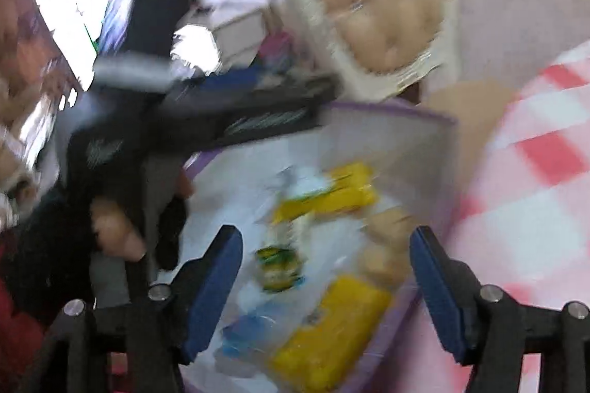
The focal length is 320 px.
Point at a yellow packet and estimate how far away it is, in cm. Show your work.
Position in the image: (351, 192)
Endpoints: (274, 212), (372, 180)
Size in the image = sqrt((372 - 274)^2 + (212 - 180)^2) = 103 px
Actual size: about 11.8 cm
Distance = focal length * actual size / size in the image = 320 * 11.8 / 103 = 36.7 cm
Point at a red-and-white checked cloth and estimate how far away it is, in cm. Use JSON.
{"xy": [560, 171], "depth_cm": 19.3}
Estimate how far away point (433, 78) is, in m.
0.918
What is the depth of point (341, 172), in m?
0.354
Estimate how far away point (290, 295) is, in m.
0.278
